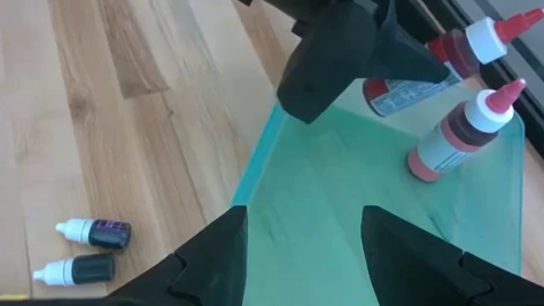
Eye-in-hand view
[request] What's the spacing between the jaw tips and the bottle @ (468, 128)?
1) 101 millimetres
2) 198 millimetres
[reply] 2
